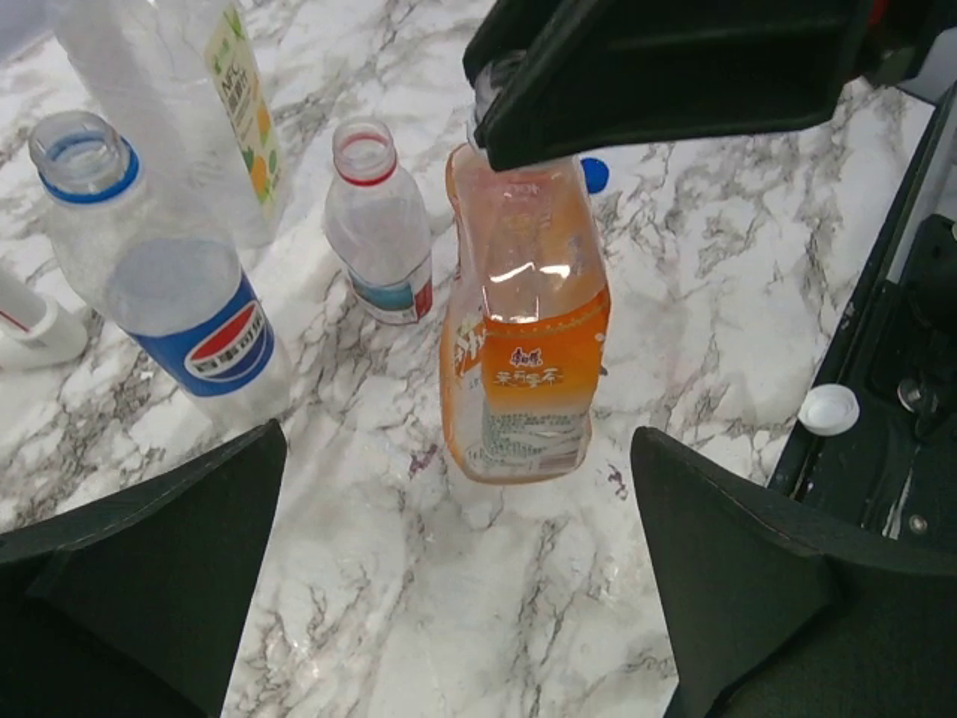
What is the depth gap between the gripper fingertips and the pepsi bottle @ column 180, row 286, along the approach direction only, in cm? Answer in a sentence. The forward distance from the fingertips along the gripper's axis to the pepsi bottle @ column 180, row 286 is 10.3 cm.
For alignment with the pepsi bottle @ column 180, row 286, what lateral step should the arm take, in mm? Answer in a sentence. Relative to the jaws, the side-to-side position of the pepsi bottle @ column 180, row 286 is 121 mm to the left.
